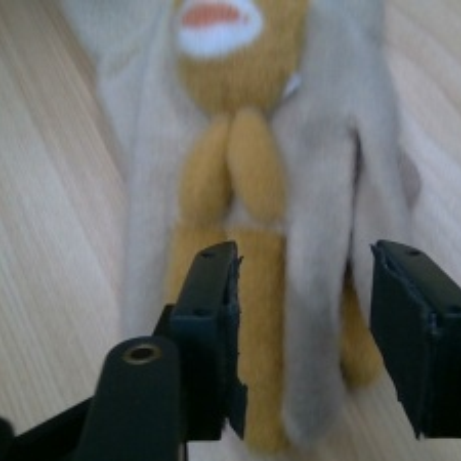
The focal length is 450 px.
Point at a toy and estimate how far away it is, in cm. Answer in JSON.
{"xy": [244, 91], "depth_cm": 13.5}
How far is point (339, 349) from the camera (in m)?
0.133
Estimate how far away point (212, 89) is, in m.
0.137
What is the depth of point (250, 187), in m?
0.131
